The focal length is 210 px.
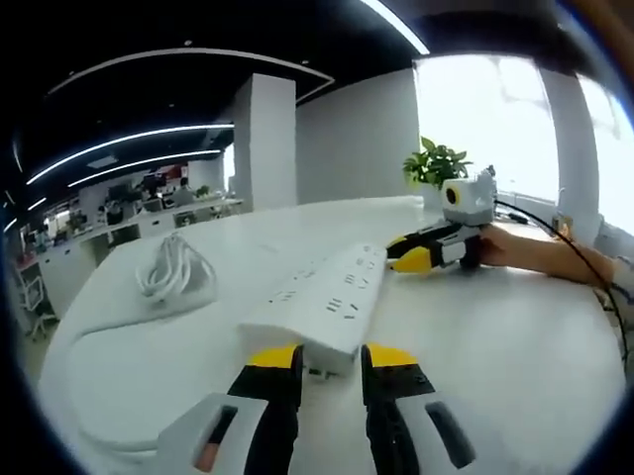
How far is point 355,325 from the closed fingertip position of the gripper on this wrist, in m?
0.025

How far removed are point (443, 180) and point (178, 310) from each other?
40.78 inches

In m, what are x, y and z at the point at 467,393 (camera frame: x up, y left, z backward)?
(-0.092, -0.090, -0.088)

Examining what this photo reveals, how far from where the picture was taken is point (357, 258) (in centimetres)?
23.4

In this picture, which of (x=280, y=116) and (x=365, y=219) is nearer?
(x=365, y=219)

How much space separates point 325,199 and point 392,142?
1.501m

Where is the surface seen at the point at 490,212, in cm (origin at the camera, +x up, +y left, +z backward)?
(5.4, -22.9, -22.4)

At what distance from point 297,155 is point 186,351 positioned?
4059 millimetres

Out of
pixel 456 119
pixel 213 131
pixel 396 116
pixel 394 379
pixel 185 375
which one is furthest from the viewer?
pixel 213 131

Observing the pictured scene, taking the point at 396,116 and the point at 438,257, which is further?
the point at 396,116

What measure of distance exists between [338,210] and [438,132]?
6.650 feet

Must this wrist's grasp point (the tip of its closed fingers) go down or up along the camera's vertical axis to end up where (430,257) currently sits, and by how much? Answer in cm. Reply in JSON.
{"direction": "up", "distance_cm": 4.2}

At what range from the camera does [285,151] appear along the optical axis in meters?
2.689

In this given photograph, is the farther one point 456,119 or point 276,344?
point 456,119

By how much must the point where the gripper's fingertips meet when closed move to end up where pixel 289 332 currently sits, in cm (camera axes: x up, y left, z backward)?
(0.1, 2.0, 0.5)

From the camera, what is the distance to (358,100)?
2.471 metres

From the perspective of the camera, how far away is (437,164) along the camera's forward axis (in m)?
0.843

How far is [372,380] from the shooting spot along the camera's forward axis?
0.073m

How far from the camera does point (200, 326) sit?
0.541 ft

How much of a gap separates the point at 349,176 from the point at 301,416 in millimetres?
3164

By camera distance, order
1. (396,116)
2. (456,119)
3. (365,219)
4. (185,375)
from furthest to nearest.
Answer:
(396,116)
(456,119)
(365,219)
(185,375)

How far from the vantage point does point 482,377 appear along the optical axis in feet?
0.313

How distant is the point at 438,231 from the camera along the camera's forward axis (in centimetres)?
28.4

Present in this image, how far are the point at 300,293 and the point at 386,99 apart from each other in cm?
299.3

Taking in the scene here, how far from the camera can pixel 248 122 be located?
2256mm

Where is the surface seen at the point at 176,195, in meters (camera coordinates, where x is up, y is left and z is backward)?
(1.084, 2.944, -3.237)

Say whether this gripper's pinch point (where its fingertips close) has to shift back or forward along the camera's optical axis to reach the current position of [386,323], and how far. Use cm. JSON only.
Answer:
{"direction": "forward", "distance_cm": 4.8}
